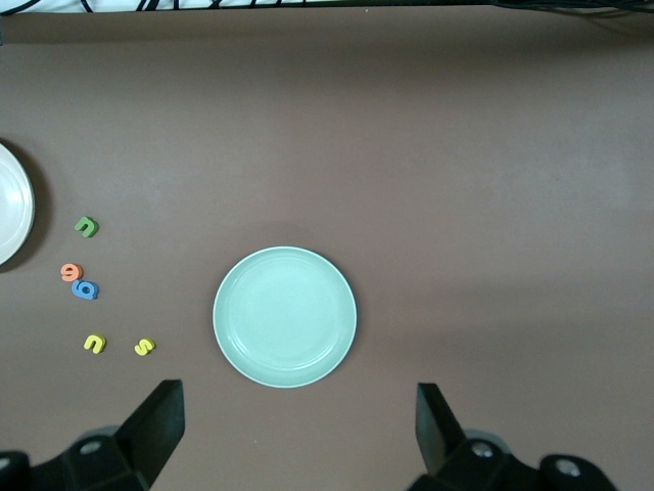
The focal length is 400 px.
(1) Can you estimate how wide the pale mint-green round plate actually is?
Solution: about 0.198 meters
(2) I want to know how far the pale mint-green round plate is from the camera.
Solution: about 0.567 meters
